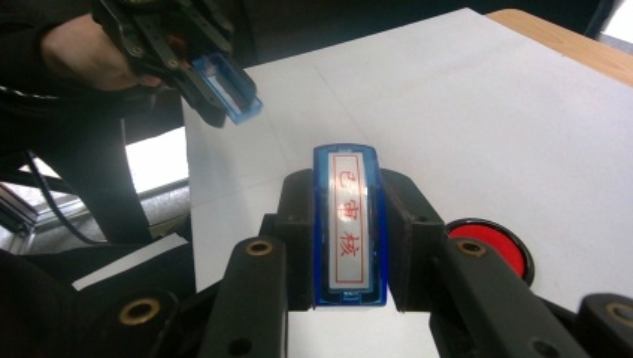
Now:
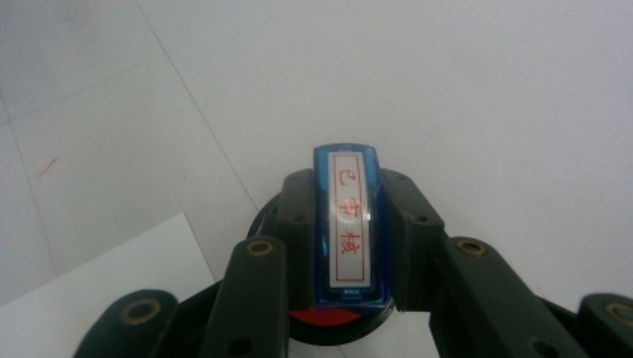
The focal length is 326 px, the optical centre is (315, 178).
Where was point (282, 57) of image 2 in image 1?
[443, 155]
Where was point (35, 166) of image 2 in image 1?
hidden
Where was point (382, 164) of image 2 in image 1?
[513, 218]
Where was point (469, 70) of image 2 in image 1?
[571, 171]
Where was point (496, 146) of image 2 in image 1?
[595, 216]
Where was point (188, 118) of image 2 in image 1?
hidden
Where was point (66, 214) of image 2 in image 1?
hidden
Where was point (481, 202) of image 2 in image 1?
[586, 247]
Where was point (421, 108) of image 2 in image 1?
[537, 189]
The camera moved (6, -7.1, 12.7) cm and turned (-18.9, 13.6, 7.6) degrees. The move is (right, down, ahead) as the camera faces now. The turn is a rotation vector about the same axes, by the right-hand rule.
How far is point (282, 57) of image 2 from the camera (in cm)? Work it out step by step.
Match in image 1: (443, 155)
Lens distortion: small
Without the rotation = (443, 155) rotated by (18.9, -13.6, -7.6) degrees = (355, 32)
Shift in x = 355 − 282 = 73 px
Pixels from centre = 355 − 315 = 40 px
Depth = (focal length × move right − pixels from centre × move ahead) ÷ shift = (326 × 6 − 40 × 12.7) ÷ 73 = (1956 − 508) ÷ 73 = 1448 ÷ 73 = 19.8 cm
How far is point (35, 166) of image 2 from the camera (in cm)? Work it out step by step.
Match in image 1: hidden, so can't triangulate
Depth ≈ 16.8 cm
